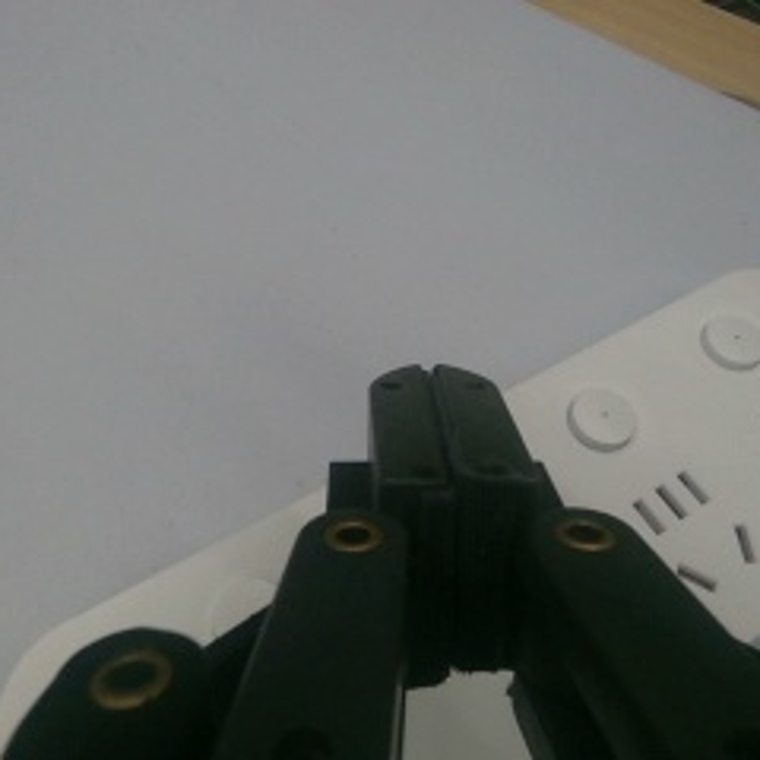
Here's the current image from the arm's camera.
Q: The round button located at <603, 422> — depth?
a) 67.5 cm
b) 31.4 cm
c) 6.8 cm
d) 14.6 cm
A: d
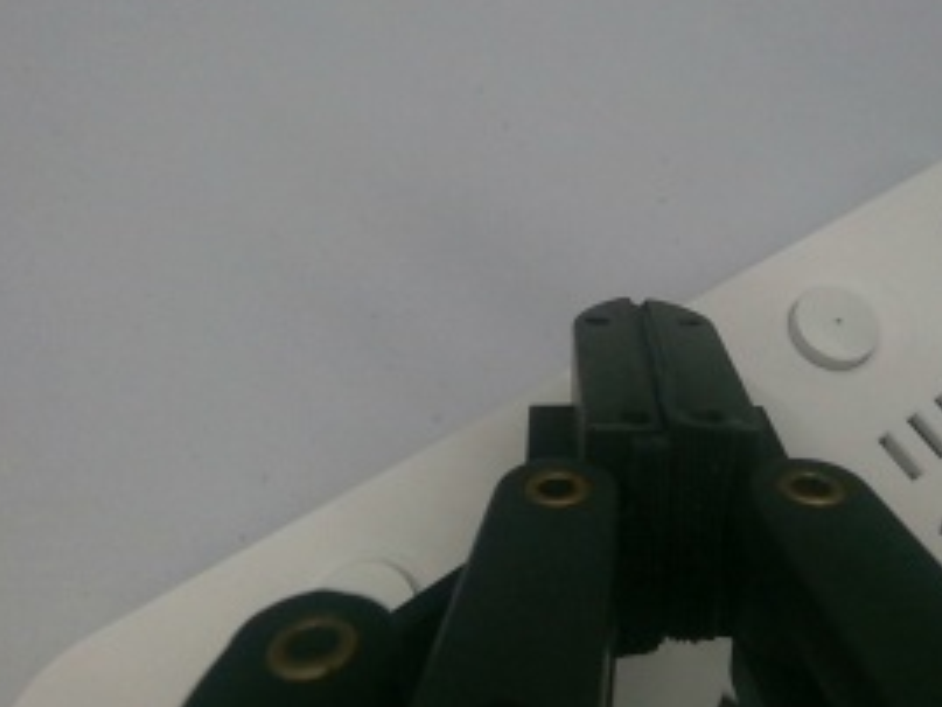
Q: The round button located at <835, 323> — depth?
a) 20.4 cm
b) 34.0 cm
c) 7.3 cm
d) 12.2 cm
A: d
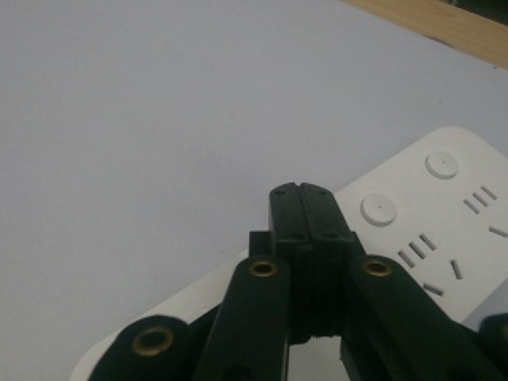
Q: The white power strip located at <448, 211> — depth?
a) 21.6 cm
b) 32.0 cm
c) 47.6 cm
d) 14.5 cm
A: d
